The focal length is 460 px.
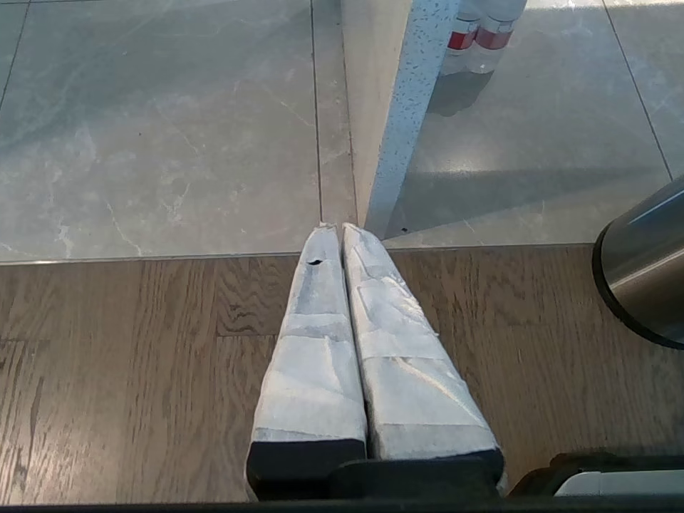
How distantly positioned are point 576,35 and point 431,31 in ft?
2.520

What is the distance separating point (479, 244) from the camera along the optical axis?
0.793 m

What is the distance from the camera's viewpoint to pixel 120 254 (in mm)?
739

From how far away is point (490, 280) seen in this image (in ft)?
2.524

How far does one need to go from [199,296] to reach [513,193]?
56.1 cm

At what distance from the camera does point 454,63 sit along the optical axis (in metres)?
0.907

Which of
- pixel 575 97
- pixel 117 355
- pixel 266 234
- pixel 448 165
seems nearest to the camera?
pixel 117 355

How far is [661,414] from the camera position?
2.314ft

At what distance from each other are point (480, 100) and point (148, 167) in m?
0.635

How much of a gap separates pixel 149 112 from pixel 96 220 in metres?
0.244

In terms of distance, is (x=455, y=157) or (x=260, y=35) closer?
(x=455, y=157)

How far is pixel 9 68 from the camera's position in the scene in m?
0.885

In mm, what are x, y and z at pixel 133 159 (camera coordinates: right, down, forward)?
(-384, -177, 817)

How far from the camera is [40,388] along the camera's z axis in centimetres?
64.4

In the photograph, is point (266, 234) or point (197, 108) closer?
point (266, 234)

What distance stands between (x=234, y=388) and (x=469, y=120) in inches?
25.15

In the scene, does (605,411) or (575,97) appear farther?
(575,97)

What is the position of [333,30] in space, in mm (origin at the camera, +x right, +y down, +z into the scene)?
(-23, -470, 975)

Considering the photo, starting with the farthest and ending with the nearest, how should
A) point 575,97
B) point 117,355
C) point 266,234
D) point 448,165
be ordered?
point 575,97 → point 448,165 → point 266,234 → point 117,355

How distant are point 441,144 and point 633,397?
50.1cm

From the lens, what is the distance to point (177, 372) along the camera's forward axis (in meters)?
0.669

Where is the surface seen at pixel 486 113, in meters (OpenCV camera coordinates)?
(0.266, -0.268, 0.903)

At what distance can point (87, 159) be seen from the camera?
0.810 meters
